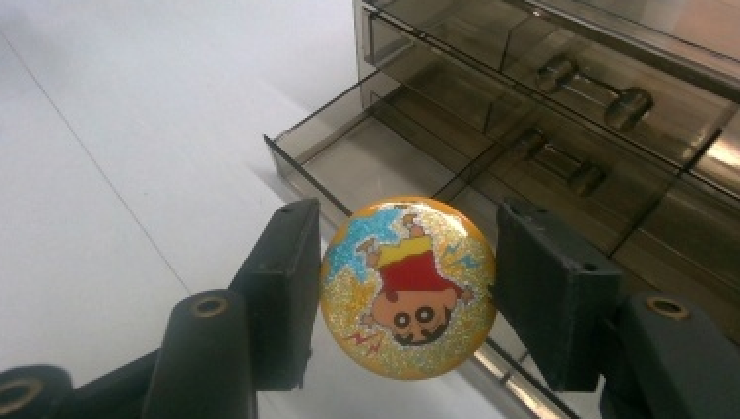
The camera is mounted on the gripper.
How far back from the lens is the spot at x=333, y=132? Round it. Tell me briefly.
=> Seen from the camera, the spot at x=333, y=132 lies at a depth of 0.24 meters.
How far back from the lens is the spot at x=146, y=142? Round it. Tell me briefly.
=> Seen from the camera, the spot at x=146, y=142 lies at a depth of 0.25 meters.
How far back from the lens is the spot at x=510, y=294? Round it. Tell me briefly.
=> Seen from the camera, the spot at x=510, y=294 lies at a depth of 0.08 meters.
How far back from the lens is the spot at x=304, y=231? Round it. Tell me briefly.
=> Seen from the camera, the spot at x=304, y=231 lies at a depth of 0.08 meters.
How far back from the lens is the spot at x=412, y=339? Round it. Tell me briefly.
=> Seen from the camera, the spot at x=412, y=339 lies at a depth of 0.08 meters.
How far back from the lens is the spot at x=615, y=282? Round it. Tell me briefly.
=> Seen from the camera, the spot at x=615, y=282 lies at a depth of 0.07 meters.
